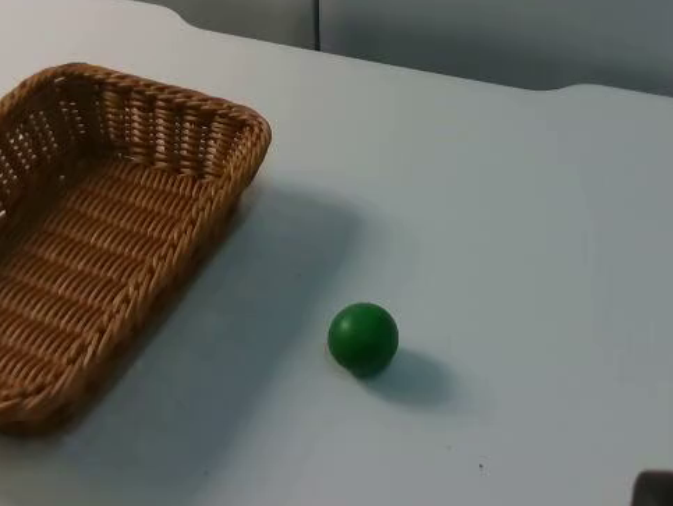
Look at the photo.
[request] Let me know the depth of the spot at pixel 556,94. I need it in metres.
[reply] 0.792 metres.
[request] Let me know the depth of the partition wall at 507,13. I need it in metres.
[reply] 0.816 metres.
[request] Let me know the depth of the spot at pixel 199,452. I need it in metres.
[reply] 0.489 metres.
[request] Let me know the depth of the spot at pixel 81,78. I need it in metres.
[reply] 0.651 metres.
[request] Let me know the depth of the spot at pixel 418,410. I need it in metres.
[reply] 0.513 metres.
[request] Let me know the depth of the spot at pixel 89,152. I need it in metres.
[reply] 0.683 metres.
